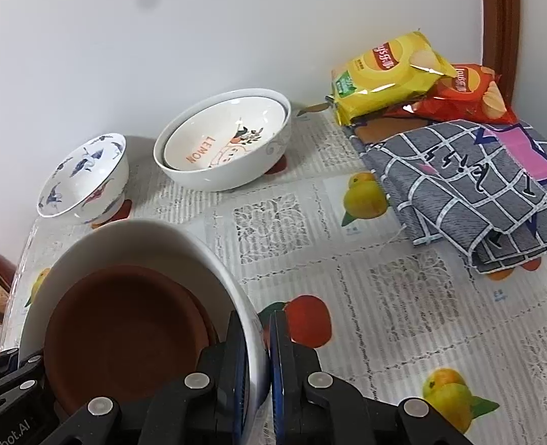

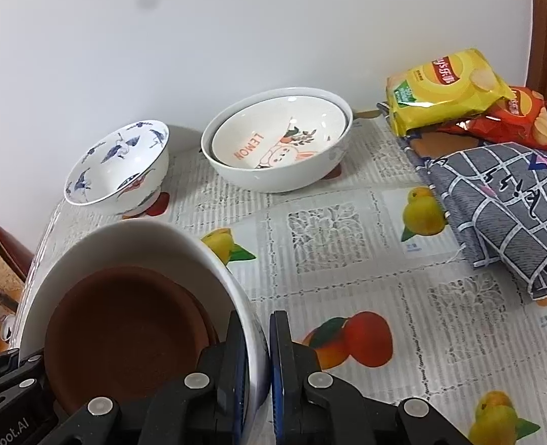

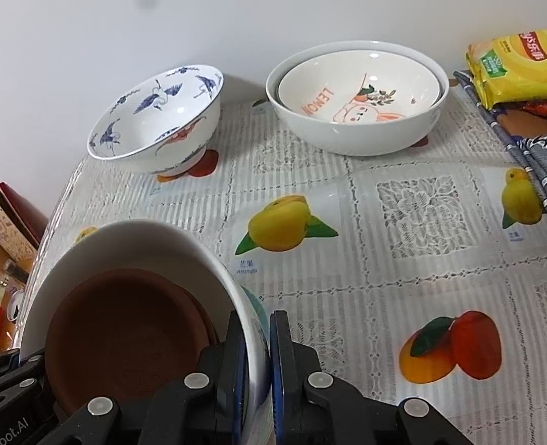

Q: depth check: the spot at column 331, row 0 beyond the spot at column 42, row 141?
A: No
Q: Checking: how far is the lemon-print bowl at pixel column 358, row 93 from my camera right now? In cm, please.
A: Estimated at 36.0 centimeters.
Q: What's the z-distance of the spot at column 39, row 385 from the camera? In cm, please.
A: 7.9 centimeters or so.
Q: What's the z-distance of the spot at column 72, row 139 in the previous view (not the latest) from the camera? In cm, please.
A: Approximately 46.2 centimeters.
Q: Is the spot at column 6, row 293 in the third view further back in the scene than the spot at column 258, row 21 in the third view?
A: Yes
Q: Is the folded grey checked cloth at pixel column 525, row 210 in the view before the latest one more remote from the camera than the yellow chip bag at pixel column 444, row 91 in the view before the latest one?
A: No
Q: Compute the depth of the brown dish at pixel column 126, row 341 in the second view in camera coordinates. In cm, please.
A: The brown dish at pixel column 126, row 341 in the second view sits about 11.3 centimeters away.
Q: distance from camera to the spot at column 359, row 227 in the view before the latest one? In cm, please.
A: The depth is 33.0 centimeters.
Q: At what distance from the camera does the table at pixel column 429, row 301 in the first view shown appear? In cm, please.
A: Roughly 25.5 centimeters.
